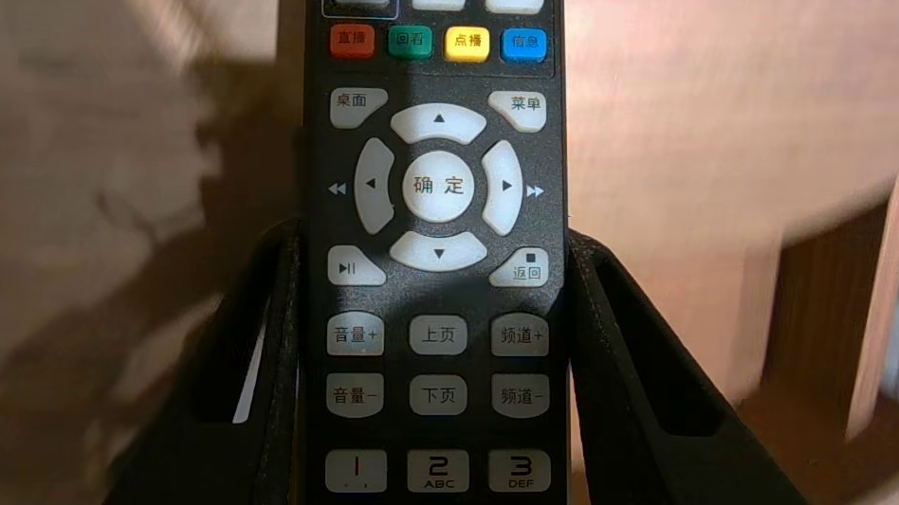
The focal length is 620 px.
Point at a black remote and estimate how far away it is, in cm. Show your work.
Pixel: (434, 355)
Edge pixels: (304, 253), (565, 253)
Size in pixels = 565 - 304 = 261 px
Physical size ≈ 3.8 cm
Distance from the camera = focal length · physical size / size in pixels = 620 · 3.8 / 261 = 9.0 cm
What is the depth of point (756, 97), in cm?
23.5
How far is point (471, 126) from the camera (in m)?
0.09
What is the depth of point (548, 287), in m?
0.09
